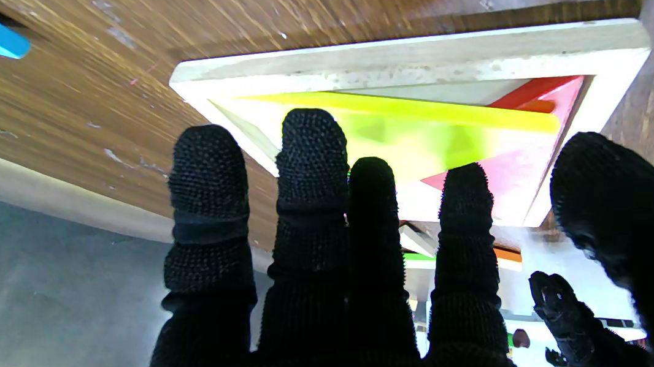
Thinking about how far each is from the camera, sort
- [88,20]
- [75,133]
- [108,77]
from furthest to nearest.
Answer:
[75,133] → [108,77] → [88,20]

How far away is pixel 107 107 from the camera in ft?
0.557

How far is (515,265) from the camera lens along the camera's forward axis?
1.099 feet

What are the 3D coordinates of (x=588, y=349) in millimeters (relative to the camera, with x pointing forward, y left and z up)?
(233, -188, -120)

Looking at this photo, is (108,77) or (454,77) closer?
(454,77)

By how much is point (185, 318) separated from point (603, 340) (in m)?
0.293

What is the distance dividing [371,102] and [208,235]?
0.068 m

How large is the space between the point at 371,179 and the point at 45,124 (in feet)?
0.639

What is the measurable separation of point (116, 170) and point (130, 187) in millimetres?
31

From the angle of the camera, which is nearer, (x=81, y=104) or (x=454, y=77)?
(x=454, y=77)

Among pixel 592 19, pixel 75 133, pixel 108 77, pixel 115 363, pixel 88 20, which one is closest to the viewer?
pixel 592 19

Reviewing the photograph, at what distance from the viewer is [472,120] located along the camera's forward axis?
0.113 meters

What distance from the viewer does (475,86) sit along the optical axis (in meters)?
0.108

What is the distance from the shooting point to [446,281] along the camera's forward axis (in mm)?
119

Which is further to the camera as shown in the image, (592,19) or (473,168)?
(473,168)

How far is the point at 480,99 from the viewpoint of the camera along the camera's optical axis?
114 millimetres

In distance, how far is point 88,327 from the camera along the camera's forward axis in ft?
1.231

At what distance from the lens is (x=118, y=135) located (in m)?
0.197

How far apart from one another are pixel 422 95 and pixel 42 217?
412 mm

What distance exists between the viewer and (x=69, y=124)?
19.2 cm

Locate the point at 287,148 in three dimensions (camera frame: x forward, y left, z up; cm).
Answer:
(9.0, 1.0, 0.9)

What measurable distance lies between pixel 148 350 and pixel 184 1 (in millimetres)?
425

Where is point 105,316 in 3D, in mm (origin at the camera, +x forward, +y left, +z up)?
(387, 242, -146)
